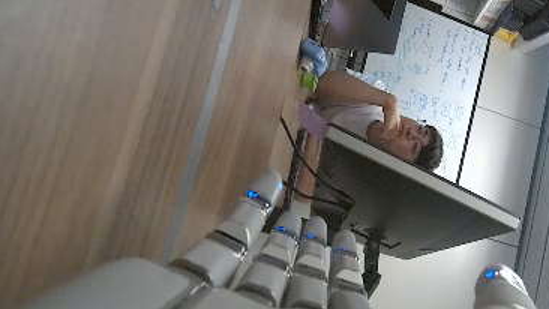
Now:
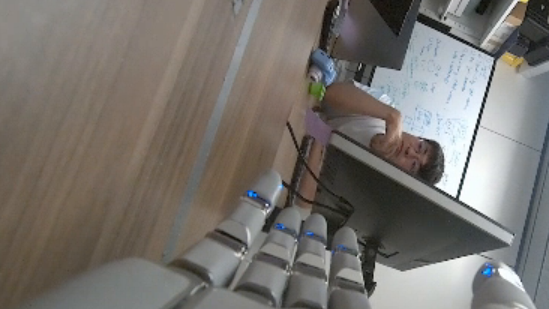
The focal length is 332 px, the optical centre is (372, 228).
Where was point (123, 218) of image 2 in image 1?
[109, 238]
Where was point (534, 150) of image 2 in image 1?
[533, 128]
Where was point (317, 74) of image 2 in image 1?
[308, 64]
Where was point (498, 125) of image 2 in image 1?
[496, 103]
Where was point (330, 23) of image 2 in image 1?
[319, 10]
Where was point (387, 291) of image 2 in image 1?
[393, 280]
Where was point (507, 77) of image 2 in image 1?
[503, 53]
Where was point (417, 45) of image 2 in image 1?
[409, 27]
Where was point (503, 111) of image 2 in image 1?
[500, 89]
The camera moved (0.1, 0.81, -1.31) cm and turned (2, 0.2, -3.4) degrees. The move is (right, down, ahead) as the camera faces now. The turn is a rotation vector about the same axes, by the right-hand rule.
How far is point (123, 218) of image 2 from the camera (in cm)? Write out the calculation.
Same point in image 1: (109, 238)
Lens distortion: small
Without the rotation = (109, 238) rotated by (-2, -0.2, 3.4) degrees = (106, 234)
Parallax in x = 106 − 123 = -17 px
Pixels from centre = 106 − 372 = -266 px
Depth = (focal length × move right − pixels from centre × move ahead) / parallax = (332 × 0.1 − (-266) × (-1.31)) / (-17) = (33.2 − 348.46) / (-17) = -315.26 / (-17) = 18.5 cm
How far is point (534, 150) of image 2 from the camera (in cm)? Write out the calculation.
Same point in image 1: (533, 128)
Lens distortion: small, but non-square pixels can throw off triangulation
Depth by eye ≈ 241.3 cm
